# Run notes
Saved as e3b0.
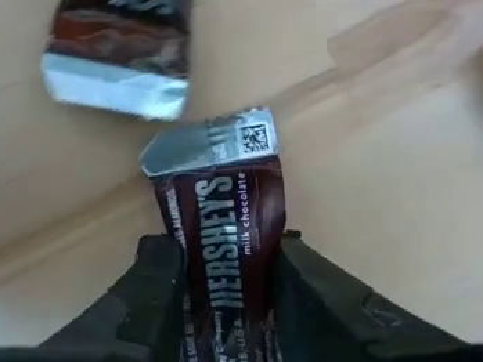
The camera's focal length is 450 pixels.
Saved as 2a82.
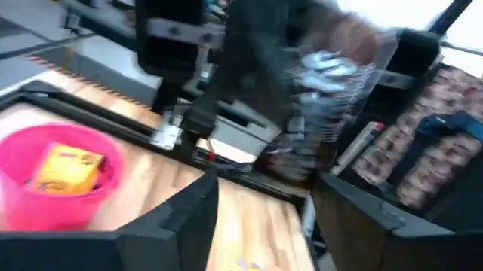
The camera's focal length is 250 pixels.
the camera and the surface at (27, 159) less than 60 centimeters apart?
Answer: yes
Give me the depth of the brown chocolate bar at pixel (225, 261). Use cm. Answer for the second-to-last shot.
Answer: Maybe 9.5 centimeters.
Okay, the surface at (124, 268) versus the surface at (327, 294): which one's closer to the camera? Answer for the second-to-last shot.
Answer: The surface at (327, 294) is nearer the lens.
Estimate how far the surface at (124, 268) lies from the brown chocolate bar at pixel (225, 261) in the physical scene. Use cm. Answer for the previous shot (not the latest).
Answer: I'd say 2.3 centimeters.
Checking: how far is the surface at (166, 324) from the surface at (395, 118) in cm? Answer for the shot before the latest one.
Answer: About 6.7 centimeters, straight-line.
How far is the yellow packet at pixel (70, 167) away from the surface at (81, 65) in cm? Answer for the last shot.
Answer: Roughly 256.1 centimeters.
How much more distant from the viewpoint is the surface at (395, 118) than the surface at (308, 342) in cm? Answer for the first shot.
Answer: By about 2.3 centimeters.
